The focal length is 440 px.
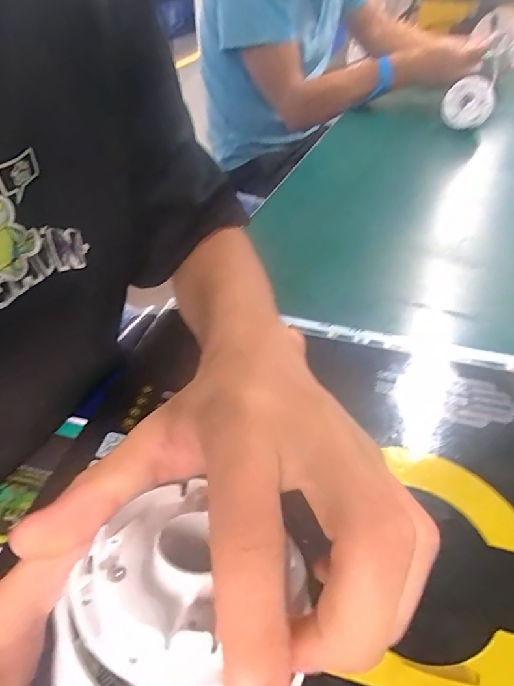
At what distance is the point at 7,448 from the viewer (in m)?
0.300

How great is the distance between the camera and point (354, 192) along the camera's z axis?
95.7cm

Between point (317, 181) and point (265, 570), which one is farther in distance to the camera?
point (317, 181)

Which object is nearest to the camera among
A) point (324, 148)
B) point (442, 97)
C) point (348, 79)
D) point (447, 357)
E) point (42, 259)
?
point (42, 259)

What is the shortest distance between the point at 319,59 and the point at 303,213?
0.328m

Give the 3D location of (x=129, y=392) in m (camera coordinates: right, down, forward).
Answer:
(-0.098, 0.038, 0.333)

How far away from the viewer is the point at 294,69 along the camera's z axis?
2.819 feet

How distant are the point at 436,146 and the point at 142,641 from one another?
0.865 metres

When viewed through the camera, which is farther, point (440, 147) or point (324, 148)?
point (324, 148)

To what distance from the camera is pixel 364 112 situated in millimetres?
894

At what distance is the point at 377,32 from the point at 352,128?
0.906 ft

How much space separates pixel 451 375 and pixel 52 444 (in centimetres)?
31.1

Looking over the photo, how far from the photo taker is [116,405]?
32.9 centimetres

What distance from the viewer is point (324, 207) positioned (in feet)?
3.340

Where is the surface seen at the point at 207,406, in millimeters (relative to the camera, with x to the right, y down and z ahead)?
(-16, 20, 140)

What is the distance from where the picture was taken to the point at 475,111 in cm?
71.5

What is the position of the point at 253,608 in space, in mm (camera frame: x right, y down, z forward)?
(-1, 62, 102)

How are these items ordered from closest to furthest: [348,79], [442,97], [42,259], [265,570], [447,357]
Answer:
[265,570]
[42,259]
[447,357]
[442,97]
[348,79]

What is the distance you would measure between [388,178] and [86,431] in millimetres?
799

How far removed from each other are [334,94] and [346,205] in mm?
224

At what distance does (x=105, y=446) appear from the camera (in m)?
0.304

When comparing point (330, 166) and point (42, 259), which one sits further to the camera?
point (330, 166)

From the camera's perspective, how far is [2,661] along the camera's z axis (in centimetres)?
13.4
